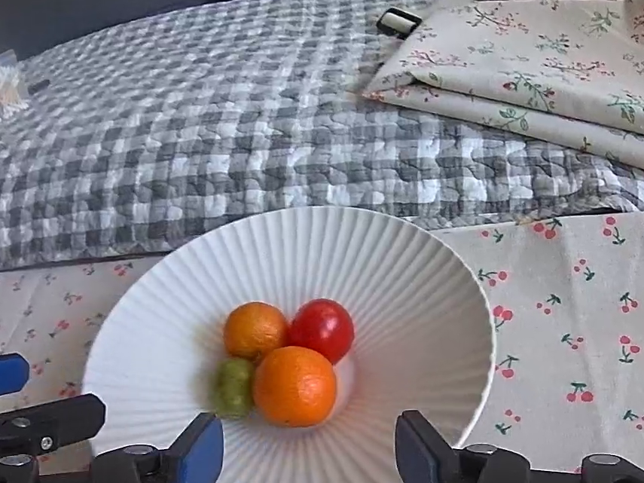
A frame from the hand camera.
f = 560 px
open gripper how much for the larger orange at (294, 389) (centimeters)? 4.0
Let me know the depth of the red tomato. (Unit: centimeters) 28.9
